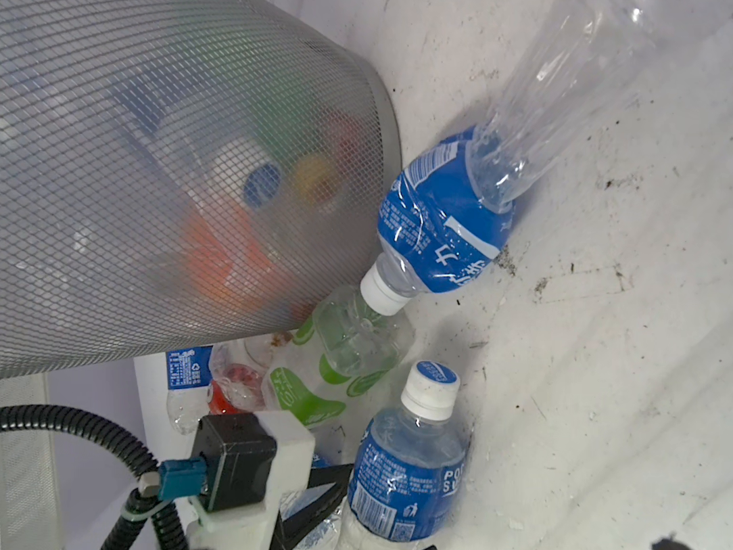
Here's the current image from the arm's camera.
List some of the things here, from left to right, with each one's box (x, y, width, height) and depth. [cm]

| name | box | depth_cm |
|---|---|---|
| plastic bottle | [166, 346, 47, 88] | 48.7 |
| plastic bottle | [262, 285, 153, 143] | 28.7 |

